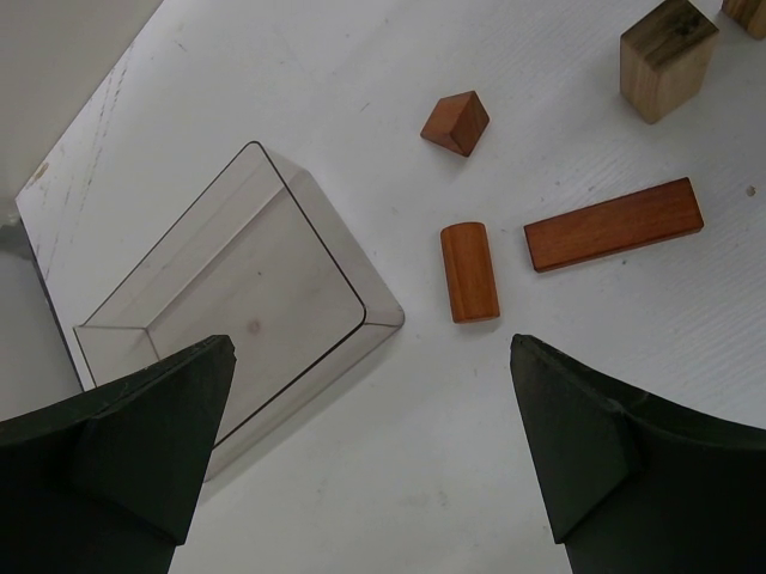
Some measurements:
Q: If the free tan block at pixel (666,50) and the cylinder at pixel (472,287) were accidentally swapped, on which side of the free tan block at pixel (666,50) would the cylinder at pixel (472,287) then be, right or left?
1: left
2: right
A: 2: right
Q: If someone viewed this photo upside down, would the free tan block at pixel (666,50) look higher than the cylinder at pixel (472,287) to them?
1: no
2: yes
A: 1: no
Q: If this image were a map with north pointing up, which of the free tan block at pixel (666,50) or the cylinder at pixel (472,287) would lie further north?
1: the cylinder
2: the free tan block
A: 2: the free tan block
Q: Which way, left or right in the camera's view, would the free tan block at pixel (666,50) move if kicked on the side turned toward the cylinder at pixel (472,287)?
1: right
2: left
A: 1: right
